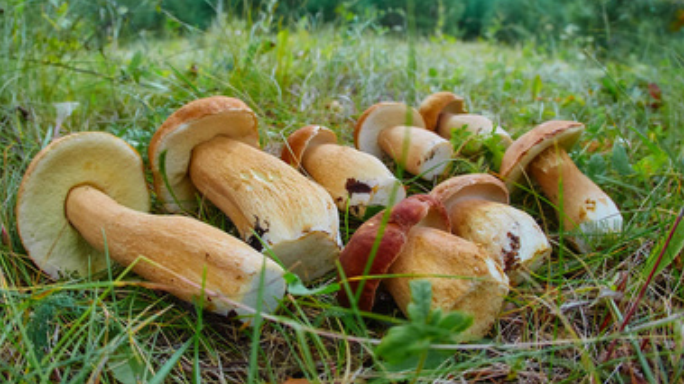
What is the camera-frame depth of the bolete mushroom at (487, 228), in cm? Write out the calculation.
Edges: (448, 178), (530, 274)
True size across the view ≈ 6.7 cm
Size in pixels = √((530 - 448)² + (274 - 178)²) = 126 px
Focal length ≈ 550 px
Distance = focal length · true size / size in pixels = 550 · 6.7 / 126 = 29.2 cm
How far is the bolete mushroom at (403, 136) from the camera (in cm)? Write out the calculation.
Edges: (360, 116), (452, 160)
True size across the view ≈ 7.2 cm
Size in pixels = √((452 - 360)² + (160 - 116)²) = 102 px
Distance = focal length · true size / size in pixels = 550 · 7.2 / 102 = 38.8 cm
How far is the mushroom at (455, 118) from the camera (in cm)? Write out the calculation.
Edges: (423, 99), (504, 149)
True size across the view ≈ 7.3 cm
Size in pixels = √((504 - 423)² + (149 - 99)²) = 95 px
Distance = focal length · true size / size in pixels = 550 · 7.3 / 95 = 42.3 cm
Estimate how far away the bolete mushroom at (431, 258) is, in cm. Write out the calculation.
Edges: (345, 245), (508, 292)
True size across the view ≈ 7.6 cm
Size in pixels = √((508 - 345)² + (292 - 245)²) = 170 px
Distance = focal length · true size / size in pixels = 550 · 7.6 / 170 = 24.6 cm
